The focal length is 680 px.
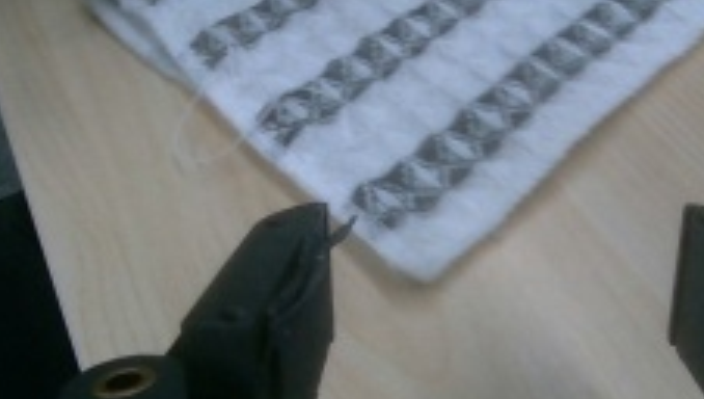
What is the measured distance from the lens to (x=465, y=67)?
17.5 centimetres

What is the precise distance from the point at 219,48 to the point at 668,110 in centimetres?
11.9

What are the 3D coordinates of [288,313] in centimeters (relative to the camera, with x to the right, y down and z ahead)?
(-0.7, 1.3, 7.6)

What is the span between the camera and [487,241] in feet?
0.485

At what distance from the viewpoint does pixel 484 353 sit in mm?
134

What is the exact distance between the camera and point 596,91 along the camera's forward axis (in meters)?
0.164

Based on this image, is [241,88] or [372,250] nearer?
[372,250]

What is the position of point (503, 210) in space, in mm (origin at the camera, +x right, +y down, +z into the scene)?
(34, 2, 150)

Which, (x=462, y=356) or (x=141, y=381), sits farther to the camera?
(x=462, y=356)

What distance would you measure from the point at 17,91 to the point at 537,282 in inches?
5.88

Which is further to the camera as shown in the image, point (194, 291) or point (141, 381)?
point (194, 291)

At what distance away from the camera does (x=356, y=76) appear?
0.586 feet

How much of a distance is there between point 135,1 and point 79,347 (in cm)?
10.2

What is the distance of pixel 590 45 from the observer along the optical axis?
0.172 m

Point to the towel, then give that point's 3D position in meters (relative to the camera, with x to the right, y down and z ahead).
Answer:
[484,4], at (0.037, -0.054, 0.186)

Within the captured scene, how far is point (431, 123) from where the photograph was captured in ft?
0.547

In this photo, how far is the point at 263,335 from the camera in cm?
7.1

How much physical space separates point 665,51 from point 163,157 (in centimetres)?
13.1
